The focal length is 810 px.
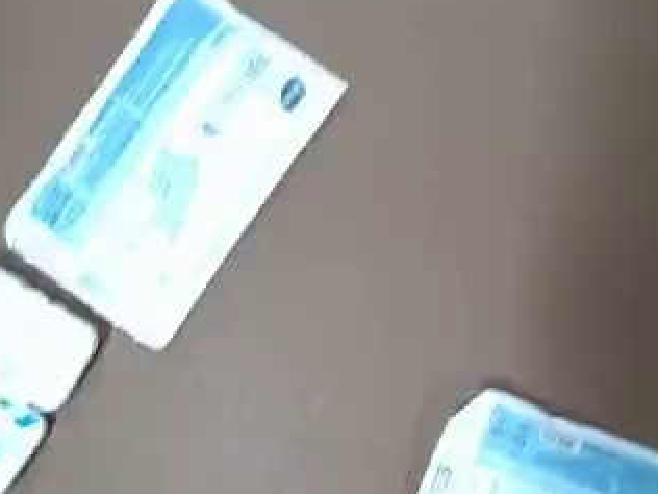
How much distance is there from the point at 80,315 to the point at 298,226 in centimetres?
17.9

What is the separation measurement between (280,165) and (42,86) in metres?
0.187

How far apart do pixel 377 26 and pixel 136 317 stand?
28.5 centimetres

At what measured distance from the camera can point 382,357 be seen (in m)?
0.620

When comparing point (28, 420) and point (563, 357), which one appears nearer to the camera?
point (563, 357)

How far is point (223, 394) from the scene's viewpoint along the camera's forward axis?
63.3 centimetres

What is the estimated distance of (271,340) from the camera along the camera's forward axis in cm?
63.1

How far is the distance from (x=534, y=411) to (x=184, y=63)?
1.206 feet

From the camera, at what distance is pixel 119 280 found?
64.0 centimetres

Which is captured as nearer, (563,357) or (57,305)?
(563,357)

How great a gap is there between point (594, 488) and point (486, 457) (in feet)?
0.287

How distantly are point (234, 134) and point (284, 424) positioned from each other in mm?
221

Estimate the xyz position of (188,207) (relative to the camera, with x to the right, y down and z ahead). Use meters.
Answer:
(-0.102, -0.027, 0.634)

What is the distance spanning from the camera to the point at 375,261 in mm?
624

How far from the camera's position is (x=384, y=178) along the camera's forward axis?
626 mm

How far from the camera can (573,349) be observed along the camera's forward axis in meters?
0.602

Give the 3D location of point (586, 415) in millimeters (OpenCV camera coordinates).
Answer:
(199, 130, 598)

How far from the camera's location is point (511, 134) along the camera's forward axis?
2.018 ft

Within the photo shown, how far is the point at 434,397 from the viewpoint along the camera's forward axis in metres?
0.613

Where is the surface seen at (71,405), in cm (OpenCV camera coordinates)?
(-19.5, 12.4, 64.7)
